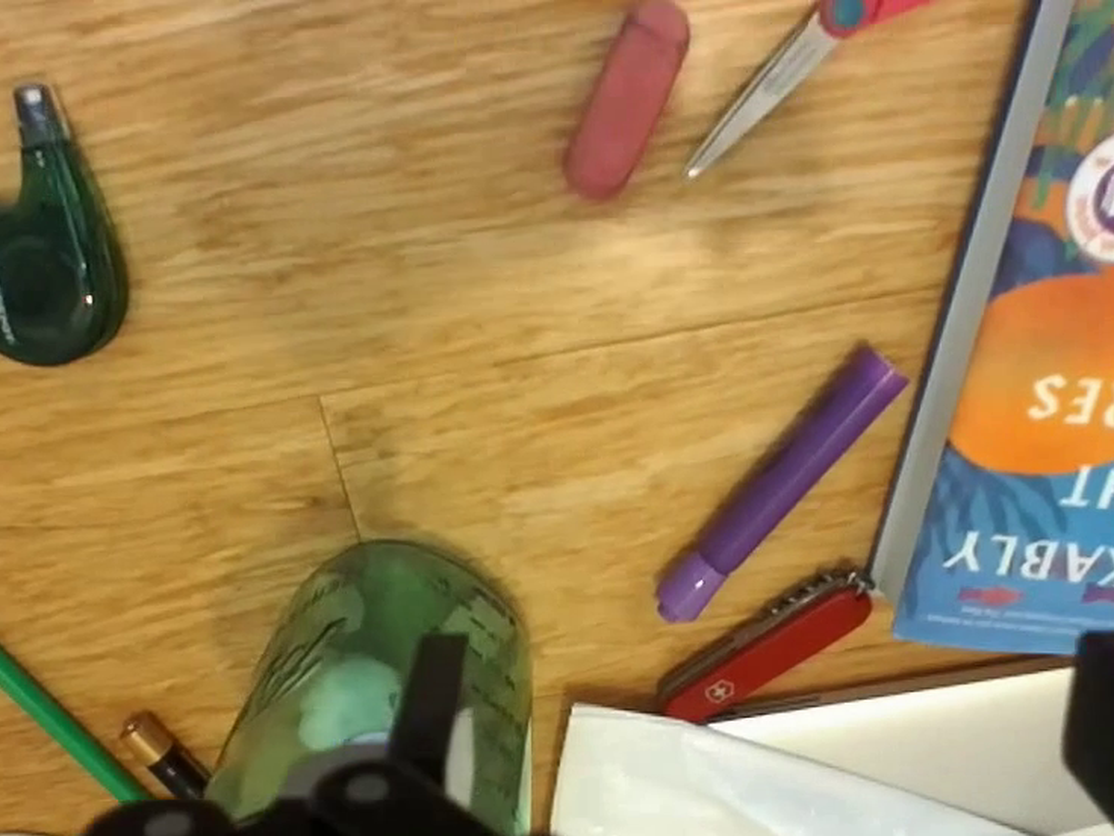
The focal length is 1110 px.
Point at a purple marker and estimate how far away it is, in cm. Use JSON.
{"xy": [866, 383], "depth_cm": 36.8}
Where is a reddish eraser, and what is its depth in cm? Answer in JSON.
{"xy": [651, 43], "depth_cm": 33.4}
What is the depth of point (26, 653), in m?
0.428
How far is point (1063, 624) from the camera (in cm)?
38.5
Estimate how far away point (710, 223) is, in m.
0.360
